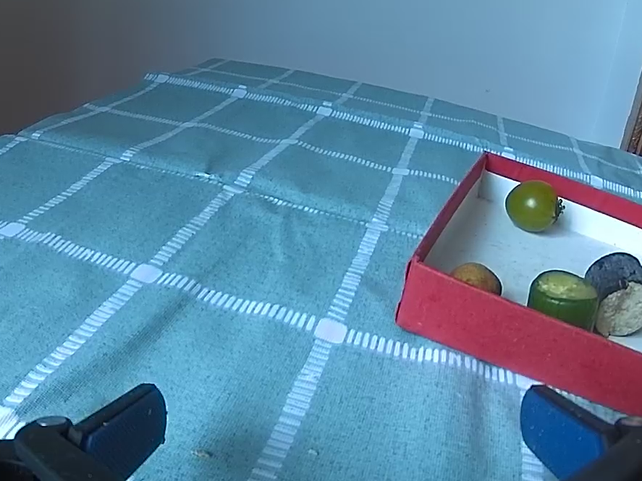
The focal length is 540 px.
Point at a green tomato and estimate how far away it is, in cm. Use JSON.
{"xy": [534, 205], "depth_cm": 33.0}
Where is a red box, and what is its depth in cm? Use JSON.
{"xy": [498, 330], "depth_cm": 21.4}
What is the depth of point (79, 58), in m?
0.79
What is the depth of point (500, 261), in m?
0.30
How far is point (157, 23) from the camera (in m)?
0.77
